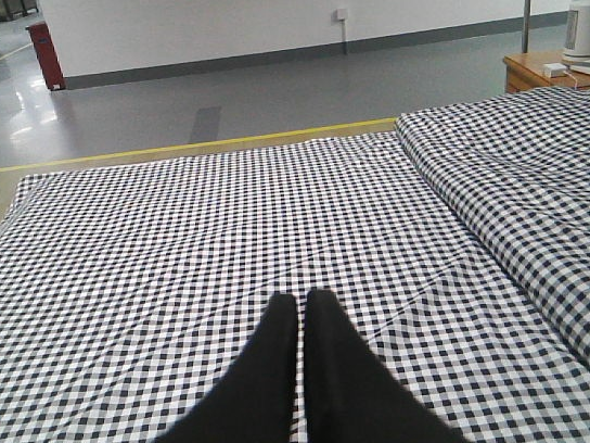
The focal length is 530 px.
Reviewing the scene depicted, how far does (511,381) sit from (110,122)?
3462 millimetres

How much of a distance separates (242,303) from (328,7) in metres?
3.989

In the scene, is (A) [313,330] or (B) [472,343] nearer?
(A) [313,330]

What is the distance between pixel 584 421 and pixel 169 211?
89.1 cm

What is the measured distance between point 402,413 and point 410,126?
51.57 inches

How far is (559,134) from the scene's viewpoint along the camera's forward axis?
111.9 centimetres

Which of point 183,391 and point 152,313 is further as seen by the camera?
point 152,313

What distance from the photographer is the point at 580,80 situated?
5.314ft

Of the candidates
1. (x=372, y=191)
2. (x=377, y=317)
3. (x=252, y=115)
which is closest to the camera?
(x=377, y=317)

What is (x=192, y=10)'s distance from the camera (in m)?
4.319

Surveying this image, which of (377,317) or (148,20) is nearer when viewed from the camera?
(377,317)

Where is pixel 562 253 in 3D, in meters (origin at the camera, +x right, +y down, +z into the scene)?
(0.377, 0.045, 0.761)

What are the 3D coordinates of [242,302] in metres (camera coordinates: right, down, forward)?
(-0.086, 0.132, 0.884)

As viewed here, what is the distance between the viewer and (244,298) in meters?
0.892

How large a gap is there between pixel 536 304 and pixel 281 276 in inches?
15.81

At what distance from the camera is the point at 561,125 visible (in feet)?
3.749

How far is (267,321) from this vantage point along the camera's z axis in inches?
3.96

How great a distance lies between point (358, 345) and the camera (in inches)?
3.59

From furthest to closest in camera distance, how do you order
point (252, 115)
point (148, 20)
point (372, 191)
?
point (148, 20), point (252, 115), point (372, 191)

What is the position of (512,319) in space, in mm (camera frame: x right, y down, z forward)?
(305, 137, 762)

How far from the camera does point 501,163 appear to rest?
107.6 cm

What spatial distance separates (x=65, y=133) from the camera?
355.5cm

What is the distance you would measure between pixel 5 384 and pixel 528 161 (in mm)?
984
